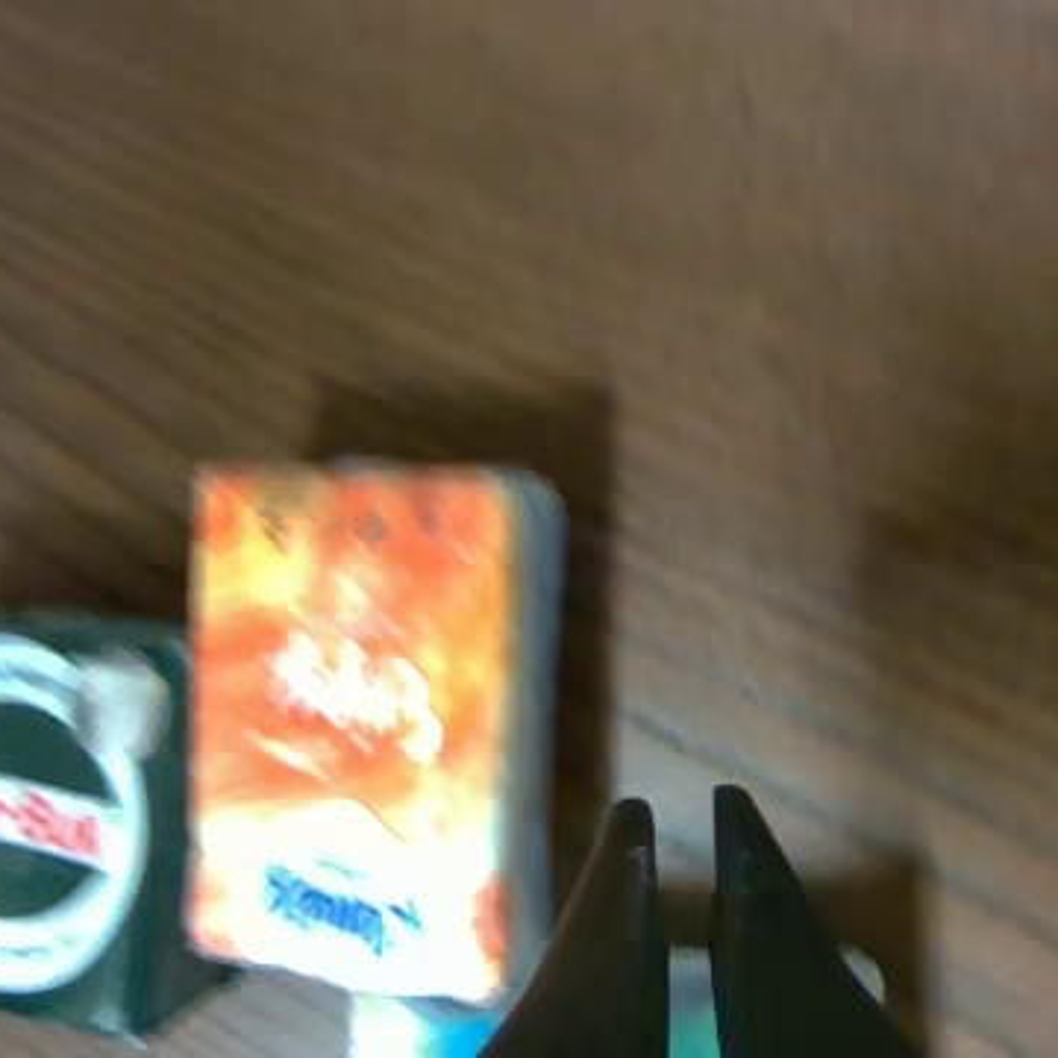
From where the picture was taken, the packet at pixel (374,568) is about 0.135 metres away.
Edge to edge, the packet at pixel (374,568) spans 0.053 metres.
